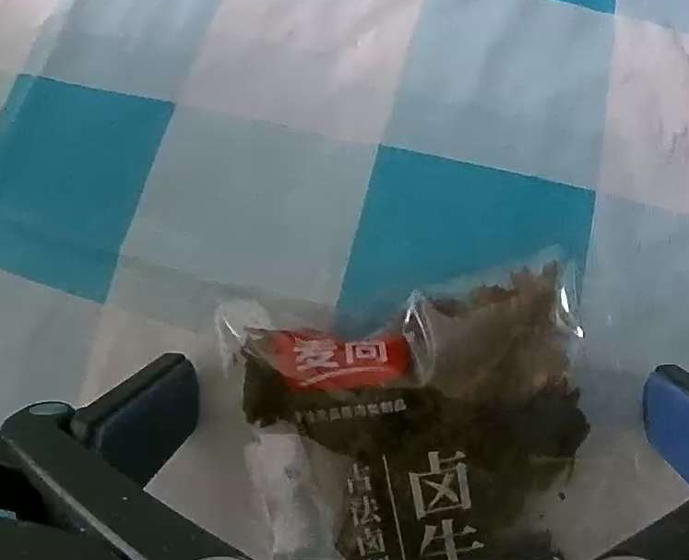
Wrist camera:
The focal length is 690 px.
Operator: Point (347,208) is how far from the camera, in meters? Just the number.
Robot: 0.164
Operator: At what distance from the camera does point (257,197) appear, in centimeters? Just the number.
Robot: 16.6
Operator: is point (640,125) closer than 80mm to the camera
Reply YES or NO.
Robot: NO
